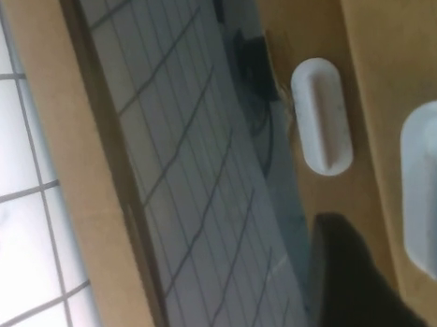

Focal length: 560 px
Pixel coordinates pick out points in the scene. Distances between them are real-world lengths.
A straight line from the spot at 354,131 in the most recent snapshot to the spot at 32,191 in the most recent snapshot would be 5 inches long.
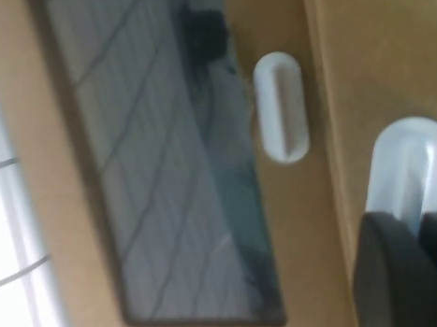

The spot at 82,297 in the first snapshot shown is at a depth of 10 inches.
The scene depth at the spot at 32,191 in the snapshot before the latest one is 9 inches.
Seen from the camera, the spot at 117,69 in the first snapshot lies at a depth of 9 inches.
